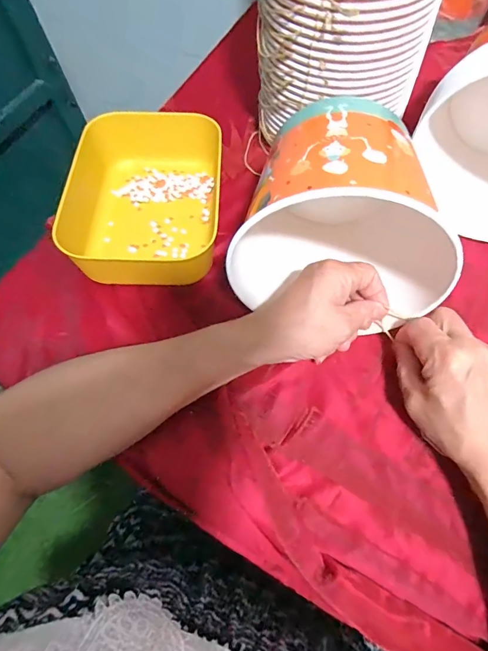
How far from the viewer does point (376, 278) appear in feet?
1.043

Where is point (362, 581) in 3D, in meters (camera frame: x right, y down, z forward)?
(0.082, 0.177, 0.273)

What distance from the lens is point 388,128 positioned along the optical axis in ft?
0.927

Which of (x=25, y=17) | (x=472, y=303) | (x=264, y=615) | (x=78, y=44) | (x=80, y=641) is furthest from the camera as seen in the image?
(x=78, y=44)

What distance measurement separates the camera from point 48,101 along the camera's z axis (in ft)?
4.063

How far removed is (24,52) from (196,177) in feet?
3.379

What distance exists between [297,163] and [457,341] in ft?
0.555

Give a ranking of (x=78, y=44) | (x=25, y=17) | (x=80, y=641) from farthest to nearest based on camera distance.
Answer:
(x=78, y=44) → (x=25, y=17) → (x=80, y=641)

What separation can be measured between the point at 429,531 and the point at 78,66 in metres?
1.521

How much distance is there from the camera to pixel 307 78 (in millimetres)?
357

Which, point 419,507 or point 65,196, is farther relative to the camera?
point 65,196

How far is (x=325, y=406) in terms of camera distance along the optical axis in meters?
0.330

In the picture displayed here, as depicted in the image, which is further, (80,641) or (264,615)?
(264,615)

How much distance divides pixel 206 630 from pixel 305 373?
0.633ft

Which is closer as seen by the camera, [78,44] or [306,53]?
[306,53]

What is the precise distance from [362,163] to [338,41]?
0.154 meters

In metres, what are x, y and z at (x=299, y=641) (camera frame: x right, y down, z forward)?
(0.043, 0.243, 0.308)

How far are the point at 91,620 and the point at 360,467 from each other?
20.2 cm

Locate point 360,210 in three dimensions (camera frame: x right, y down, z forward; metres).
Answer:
(0.112, -0.111, 0.365)

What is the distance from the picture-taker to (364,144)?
0.257 meters

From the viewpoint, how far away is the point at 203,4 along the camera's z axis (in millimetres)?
1356

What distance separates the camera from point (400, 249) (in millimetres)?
376

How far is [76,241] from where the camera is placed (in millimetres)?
375
